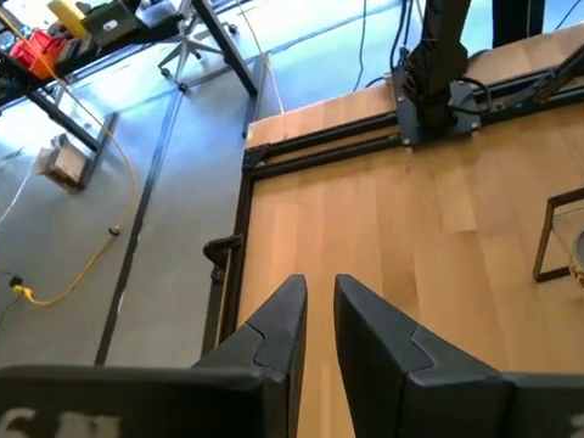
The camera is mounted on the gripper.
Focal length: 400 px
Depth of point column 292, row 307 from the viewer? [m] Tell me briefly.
Its depth is about 0.08 metres.
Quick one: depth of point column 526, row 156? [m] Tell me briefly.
Around 0.60 metres.
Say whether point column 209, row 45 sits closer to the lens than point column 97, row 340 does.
no
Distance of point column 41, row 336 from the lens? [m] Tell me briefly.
It's roughly 2.11 metres from the lens.
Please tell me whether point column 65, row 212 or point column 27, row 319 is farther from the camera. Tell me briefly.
Point column 65, row 212, it's more distant.
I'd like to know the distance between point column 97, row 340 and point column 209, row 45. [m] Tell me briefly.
Somewhere around 2.16 metres.
